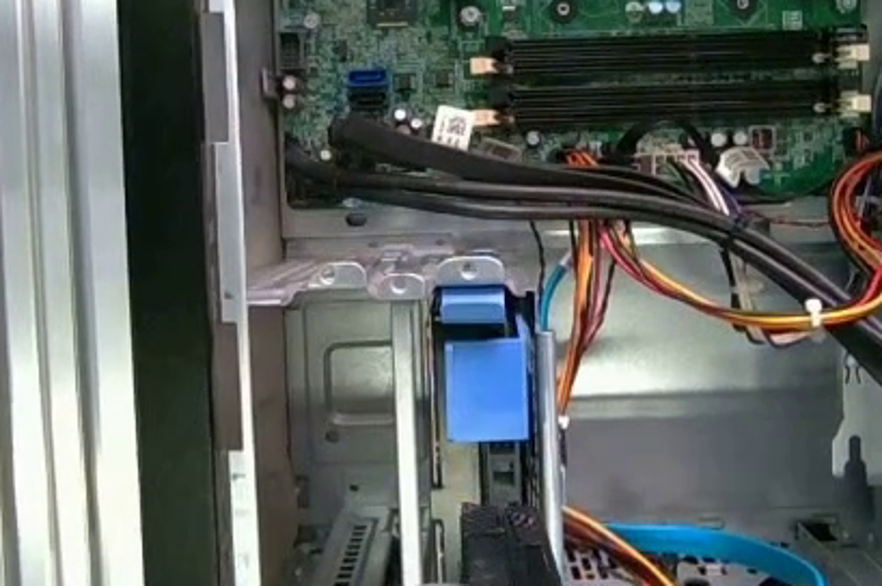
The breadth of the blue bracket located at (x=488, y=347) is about 2.2 centimeters.
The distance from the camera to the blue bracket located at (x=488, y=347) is 21.8 centimeters.
